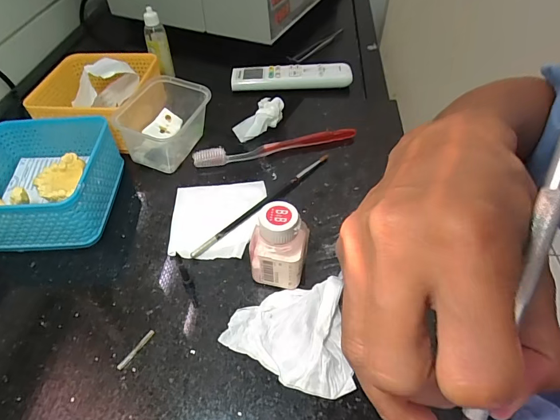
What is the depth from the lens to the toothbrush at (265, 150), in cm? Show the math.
Opposite edges: (193, 160), (354, 136)
Real span parallel to the image plane ≈ 18.8 cm
Span in the image = √((354 − 193)² + (160 − 136)²) = 163 px
Focal length ≈ 370 px
Distance = focal length × real span / span in the image = 370 × 18.8 / 163 = 42.7 cm
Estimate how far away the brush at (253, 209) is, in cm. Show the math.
Opposite edges: (191, 258), (328, 157)
Real span parallel to the image plane ≈ 17.1 cm
Span in the image = √((328 − 191)² + (258 − 157)²) = 170 px
Distance = focal length × real span / span in the image = 370 × 17.1 / 170 = 37.2 cm
